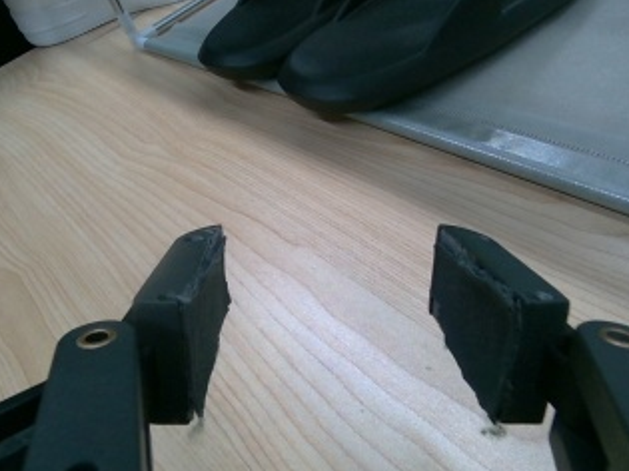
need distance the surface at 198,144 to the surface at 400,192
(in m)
Best guess: 0.147m.
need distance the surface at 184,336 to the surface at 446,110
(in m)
Best guess: 0.231m.
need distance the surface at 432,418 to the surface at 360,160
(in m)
Best guess: 0.146m.
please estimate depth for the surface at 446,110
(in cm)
I'd say 25.8cm.
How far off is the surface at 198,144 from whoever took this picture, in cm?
About 29.7cm.
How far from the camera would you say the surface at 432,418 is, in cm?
Roughly 15.9cm.
